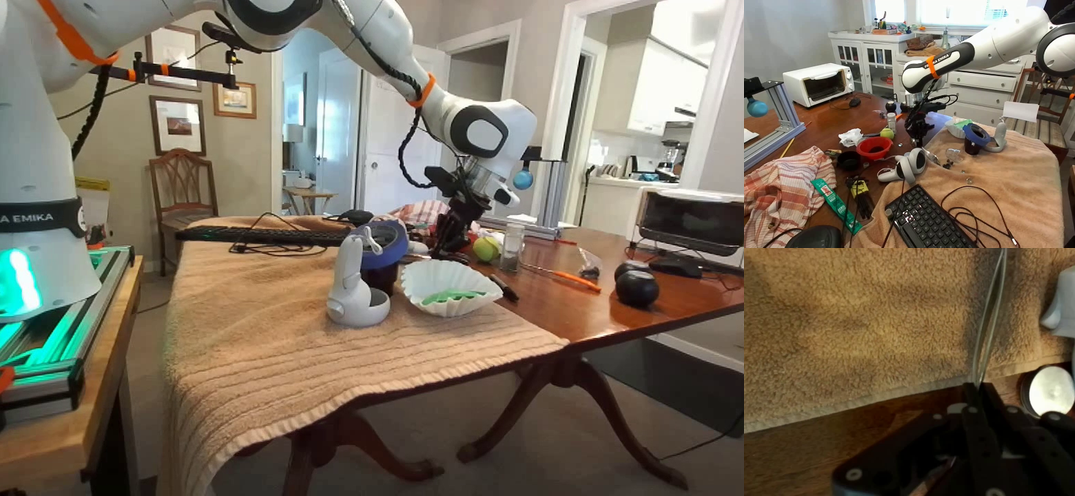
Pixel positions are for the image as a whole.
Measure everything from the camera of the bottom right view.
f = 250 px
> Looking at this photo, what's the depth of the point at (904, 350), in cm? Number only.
17.4
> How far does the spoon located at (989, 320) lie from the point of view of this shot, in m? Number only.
0.180
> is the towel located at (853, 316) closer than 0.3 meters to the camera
Yes.
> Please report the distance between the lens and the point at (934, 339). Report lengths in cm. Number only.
17.7
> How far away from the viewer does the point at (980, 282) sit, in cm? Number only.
17.9
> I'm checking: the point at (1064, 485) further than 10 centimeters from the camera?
No.
